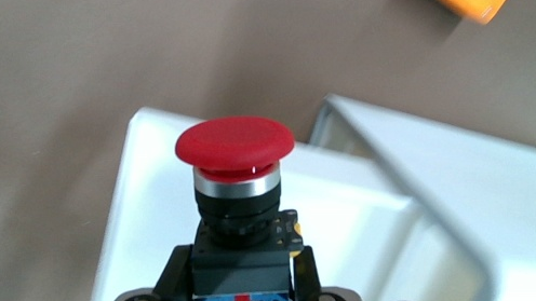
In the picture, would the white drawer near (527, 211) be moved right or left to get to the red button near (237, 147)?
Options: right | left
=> left
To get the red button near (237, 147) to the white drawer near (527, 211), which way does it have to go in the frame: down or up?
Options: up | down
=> down
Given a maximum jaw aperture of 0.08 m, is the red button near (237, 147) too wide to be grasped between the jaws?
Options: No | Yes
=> No
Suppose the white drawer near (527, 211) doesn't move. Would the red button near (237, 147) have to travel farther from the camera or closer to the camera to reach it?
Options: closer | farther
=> farther
